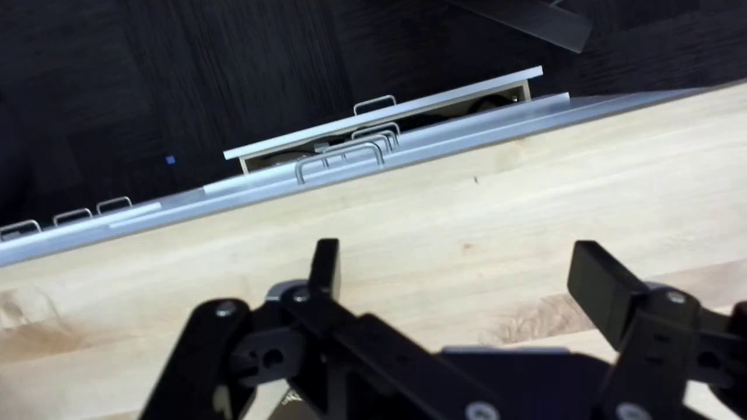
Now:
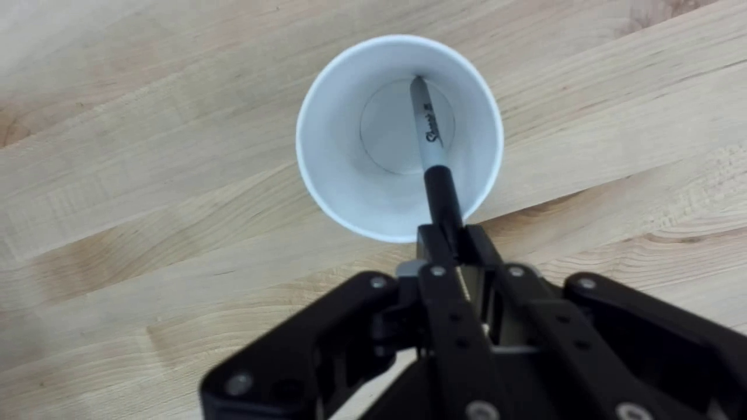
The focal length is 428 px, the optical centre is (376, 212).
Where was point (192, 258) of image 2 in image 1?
out of view
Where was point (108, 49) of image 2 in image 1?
[154, 308]
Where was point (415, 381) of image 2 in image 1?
on the gripper
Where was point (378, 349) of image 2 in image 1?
on the gripper
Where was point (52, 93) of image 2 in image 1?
[111, 327]
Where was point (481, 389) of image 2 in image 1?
on the gripper
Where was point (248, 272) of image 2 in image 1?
out of view
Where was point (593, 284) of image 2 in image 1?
on the gripper
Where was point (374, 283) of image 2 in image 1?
on the gripper
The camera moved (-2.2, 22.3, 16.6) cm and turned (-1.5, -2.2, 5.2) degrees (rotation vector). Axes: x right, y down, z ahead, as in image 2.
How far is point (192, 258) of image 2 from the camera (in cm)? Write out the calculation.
In image 1: out of view, so can't triangulate
Estimated depth ≈ 33.3 cm
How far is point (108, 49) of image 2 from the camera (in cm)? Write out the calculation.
In image 1: (154, 308)
Lens distortion: small
Corrected for the turn = (154, 308) rotated by (1.5, 2.2, -5.2) degrees = (184, 313)
Shift in y = 313 - 49 = 264 px
Pixels from centre = 313 - 212 = 101 px
Depth = (focal length · move down - pixels from centre · move ahead) / shift = (428 · 22.3 - 101 · 16.6) / 264 = (9544.4 - 1676.6) / 264 = 7867.8 / 264 = 29.8 cm
